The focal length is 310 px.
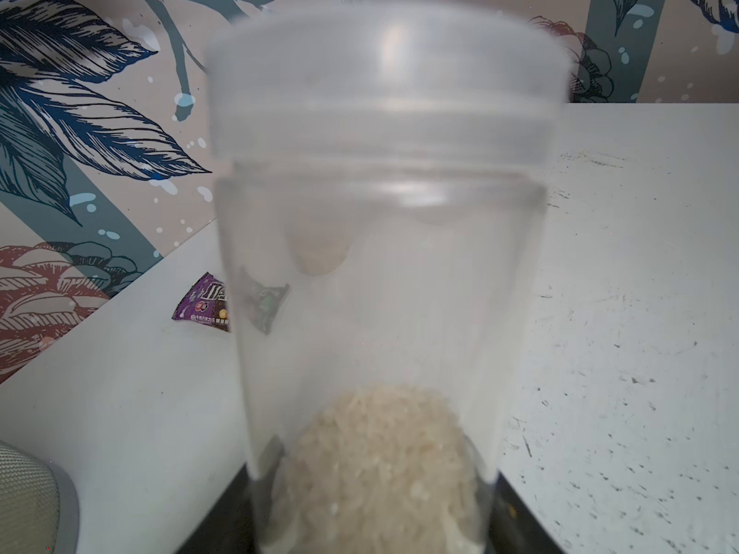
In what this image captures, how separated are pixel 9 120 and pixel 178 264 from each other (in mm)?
223

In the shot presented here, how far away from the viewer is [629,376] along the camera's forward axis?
218 mm

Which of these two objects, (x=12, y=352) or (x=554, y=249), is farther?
(x=12, y=352)

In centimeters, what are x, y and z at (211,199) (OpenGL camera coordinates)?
(-27.5, 12.7, -53.5)

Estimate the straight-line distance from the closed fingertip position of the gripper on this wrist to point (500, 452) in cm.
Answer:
15.0

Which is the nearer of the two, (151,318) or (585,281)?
(585,281)

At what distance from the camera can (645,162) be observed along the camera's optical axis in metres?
0.359

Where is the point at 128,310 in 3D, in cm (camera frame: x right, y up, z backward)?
(-30.7, -3.9, -39.3)

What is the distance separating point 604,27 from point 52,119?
2.466 feet

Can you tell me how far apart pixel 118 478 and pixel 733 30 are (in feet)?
2.644

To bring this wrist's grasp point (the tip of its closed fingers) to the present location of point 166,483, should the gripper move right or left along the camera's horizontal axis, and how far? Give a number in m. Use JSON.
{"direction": "left", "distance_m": 0.154}

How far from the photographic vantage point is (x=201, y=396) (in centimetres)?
28.4

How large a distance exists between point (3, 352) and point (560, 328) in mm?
625

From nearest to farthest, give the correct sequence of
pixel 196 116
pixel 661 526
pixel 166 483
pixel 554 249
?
pixel 661 526
pixel 166 483
pixel 554 249
pixel 196 116

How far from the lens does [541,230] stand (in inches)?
12.79

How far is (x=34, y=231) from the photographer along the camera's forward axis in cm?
38.0

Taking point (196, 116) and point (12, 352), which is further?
point (196, 116)

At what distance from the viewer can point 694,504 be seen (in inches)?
6.70

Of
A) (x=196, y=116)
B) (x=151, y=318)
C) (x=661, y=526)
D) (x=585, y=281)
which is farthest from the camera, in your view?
(x=196, y=116)

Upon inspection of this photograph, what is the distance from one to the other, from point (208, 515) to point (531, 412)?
0.695 ft

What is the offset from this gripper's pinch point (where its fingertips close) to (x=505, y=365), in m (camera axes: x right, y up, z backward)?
(0.104, -0.015, -0.145)

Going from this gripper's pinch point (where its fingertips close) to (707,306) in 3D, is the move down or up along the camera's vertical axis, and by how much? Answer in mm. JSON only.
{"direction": "up", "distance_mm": 28}

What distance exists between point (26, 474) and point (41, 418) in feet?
0.371

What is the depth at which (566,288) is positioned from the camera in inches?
10.80

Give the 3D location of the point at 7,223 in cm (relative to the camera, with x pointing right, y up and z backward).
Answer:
(-43.0, 5.9, -36.1)

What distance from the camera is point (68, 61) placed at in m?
0.365

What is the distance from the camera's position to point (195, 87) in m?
0.477
